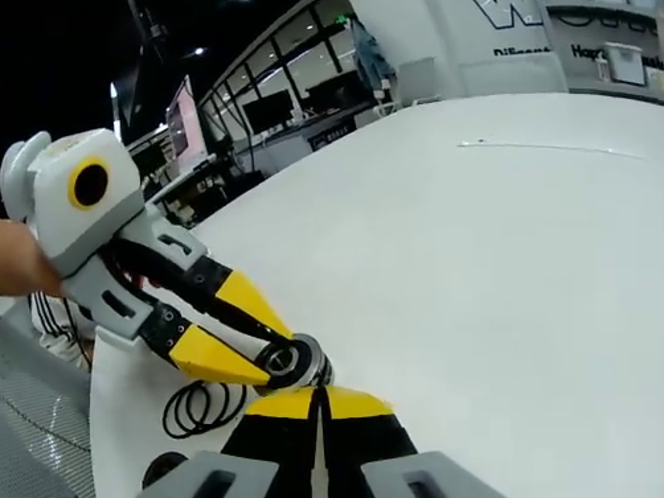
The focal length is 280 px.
Now determine: the point at (319, 123) or the point at (460, 379), which is farther from the camera? Reply in plain English.
Looks like the point at (319, 123).
Does the point at (143, 53) lie beyond 81 cm of the camera?
No.
distance camera the point at (245, 337)
Reply in plain English.
Somewhere near 19.3 cm.
